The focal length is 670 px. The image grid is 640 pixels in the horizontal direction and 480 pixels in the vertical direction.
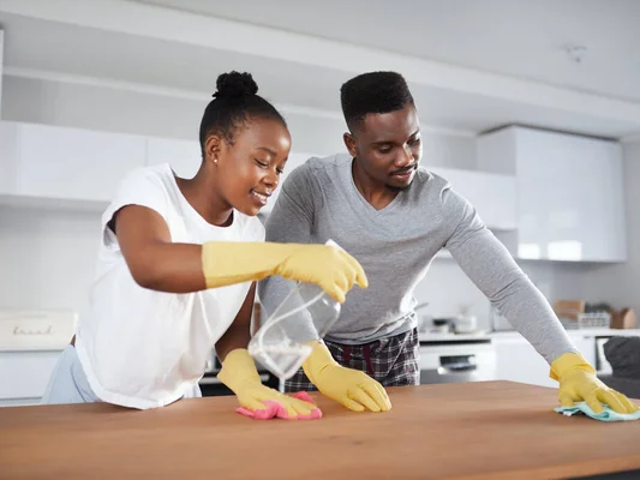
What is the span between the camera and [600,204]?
17.5 feet

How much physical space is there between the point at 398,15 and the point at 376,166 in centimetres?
211

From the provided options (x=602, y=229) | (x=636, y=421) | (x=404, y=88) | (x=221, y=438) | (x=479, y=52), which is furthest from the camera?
(x=602, y=229)

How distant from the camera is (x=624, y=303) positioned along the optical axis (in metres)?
5.42

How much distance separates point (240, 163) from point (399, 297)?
0.71 metres

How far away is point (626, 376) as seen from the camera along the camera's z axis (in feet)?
9.03

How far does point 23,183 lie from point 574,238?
12.8ft

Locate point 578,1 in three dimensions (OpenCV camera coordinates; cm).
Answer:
(131, -121, 339)

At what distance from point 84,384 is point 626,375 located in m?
2.26

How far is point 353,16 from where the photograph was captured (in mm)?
3485

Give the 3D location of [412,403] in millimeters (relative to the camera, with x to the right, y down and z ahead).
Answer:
(185, 328, 1337)

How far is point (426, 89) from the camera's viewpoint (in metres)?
4.22

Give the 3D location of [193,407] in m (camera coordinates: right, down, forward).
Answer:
(-0.24, 0.32, 1.26)

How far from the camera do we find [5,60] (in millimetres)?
3663

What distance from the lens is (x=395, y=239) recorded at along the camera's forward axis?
1703 millimetres

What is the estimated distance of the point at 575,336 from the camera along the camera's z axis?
4.76 meters

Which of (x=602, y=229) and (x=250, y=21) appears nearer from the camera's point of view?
(x=250, y=21)

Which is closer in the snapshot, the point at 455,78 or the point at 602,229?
the point at 455,78

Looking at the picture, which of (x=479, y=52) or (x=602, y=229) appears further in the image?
(x=602, y=229)

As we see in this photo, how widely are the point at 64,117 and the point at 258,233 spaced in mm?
2921

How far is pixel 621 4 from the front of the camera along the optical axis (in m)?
3.45

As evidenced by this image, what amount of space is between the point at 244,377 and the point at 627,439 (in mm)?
667

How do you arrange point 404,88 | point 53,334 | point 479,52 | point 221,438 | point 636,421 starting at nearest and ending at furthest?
1. point 221,438
2. point 636,421
3. point 404,88
4. point 53,334
5. point 479,52
